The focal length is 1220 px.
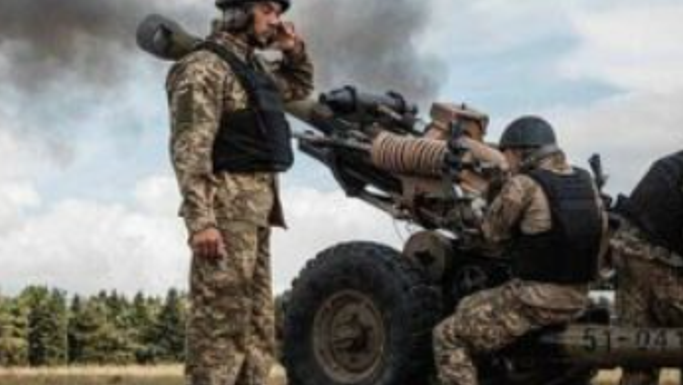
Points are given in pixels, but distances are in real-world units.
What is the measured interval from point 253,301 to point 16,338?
62241 mm

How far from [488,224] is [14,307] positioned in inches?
2472

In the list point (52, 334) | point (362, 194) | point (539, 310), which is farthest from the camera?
point (52, 334)

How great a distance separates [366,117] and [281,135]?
3.29m

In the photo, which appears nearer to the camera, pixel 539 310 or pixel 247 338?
pixel 247 338

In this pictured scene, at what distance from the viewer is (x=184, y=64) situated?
22.6 ft

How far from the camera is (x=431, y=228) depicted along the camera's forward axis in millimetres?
9450

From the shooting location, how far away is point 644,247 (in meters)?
8.85

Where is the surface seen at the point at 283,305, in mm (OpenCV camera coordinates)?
(-462, 889, 9647)

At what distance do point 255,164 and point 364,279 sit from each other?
7.15 ft

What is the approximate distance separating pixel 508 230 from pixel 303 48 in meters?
1.98

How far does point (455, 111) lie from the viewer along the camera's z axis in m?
9.72

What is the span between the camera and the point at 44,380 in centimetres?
2113

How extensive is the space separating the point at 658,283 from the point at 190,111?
12.7 feet

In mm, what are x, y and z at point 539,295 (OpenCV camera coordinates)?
(1343, 694, 8349)

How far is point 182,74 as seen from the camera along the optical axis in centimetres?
684

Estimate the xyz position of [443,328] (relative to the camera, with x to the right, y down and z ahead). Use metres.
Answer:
(0.69, 0.93, 8.38)

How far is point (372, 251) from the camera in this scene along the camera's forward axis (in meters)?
8.95

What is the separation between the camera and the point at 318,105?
10405 mm

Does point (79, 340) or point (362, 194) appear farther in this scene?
point (79, 340)

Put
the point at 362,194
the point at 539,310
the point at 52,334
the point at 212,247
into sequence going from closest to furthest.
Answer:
1. the point at 212,247
2. the point at 539,310
3. the point at 362,194
4. the point at 52,334

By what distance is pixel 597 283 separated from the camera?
9.14 meters

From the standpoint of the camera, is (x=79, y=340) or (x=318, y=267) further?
(x=79, y=340)
